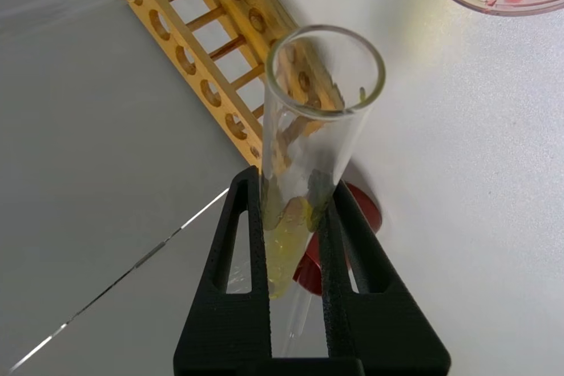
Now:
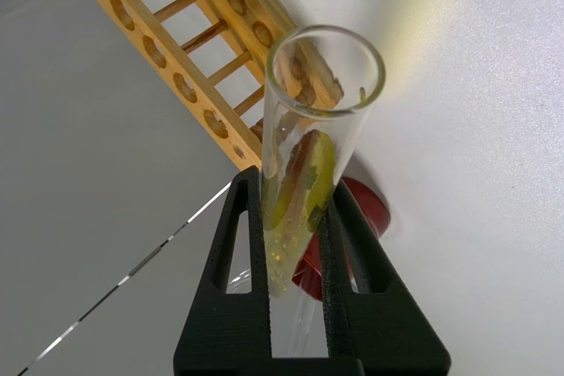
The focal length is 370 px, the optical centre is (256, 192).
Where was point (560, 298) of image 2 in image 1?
[527, 293]
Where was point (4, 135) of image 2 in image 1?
[23, 129]
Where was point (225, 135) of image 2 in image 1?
[243, 137]
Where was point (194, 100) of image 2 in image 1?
[217, 104]
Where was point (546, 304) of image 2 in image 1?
[516, 299]
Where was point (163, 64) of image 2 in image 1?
[192, 71]
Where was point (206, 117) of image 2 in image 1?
[227, 120]
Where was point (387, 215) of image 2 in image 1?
[379, 218]
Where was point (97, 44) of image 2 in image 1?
[115, 49]
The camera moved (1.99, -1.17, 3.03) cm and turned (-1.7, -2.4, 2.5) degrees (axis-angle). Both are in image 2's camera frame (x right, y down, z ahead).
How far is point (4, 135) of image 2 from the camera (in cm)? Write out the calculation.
In image 1: (23, 129)
Lens distortion: small
Without the rotation = (23, 129) rotated by (1.7, 2.4, -2.5) degrees = (40, 129)
Disparity in x = 40 - 4 = 36 px
Pixels from centre = 40 - 256 = -216 px
Depth = (focal length * move right - pixels from centre * move ahead) / disparity = (370 * 1.99 - (-216) * 3.03) / 36 = (736.3 - (-654.48)) / 36 = 1390.78 / 36 = 38.6 cm
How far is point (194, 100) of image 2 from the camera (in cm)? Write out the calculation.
In image 1: (217, 104)
Lens distortion: small
Without the rotation = (217, 104) rotated by (1.7, 2.4, -2.5) degrees = (228, 94)
Disparity in x = 228 - 194 = 34 px
Pixels from centre = 228 - 256 = -28 px
Depth = (focal length * move right - pixels from centre * move ahead) / disparity = (370 * 1.99 - (-28) * 3.03) / 34 = (736.3 - (-84.84)) / 34 = 821.14 / 34 = 24.2 cm
